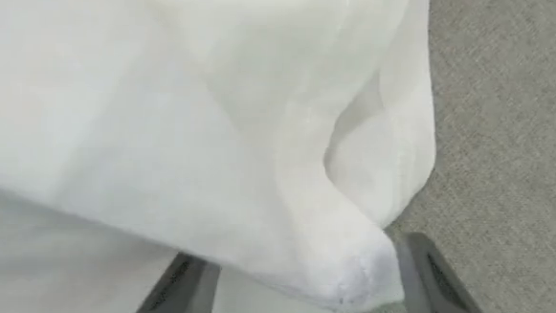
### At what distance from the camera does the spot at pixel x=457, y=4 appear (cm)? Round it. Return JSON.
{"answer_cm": 17}

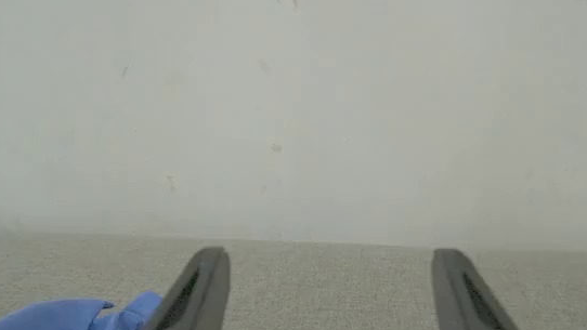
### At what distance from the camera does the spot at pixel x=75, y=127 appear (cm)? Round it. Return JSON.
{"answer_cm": 61}

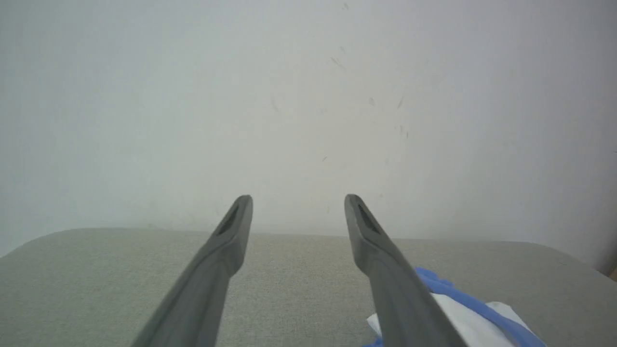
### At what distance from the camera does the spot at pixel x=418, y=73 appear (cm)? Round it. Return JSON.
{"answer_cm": 49}

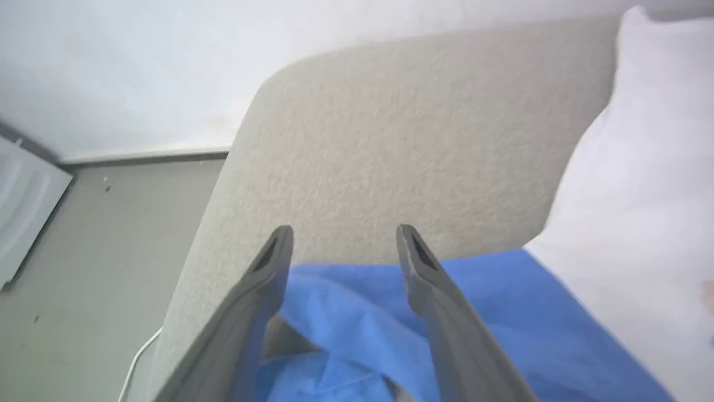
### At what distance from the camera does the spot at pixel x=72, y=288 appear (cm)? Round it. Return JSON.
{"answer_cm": 83}

